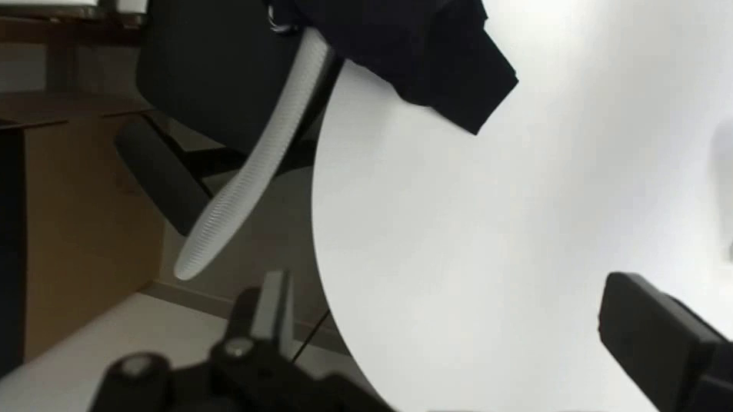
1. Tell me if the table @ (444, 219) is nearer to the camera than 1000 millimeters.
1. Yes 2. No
1
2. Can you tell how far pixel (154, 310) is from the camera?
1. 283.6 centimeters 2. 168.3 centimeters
2
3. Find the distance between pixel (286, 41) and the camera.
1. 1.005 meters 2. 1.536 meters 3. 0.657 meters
1
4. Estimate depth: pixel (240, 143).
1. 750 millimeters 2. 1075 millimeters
2
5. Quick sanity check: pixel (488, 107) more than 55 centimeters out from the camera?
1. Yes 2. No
1
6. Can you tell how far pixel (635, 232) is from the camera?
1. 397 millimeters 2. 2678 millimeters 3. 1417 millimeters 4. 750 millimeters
4
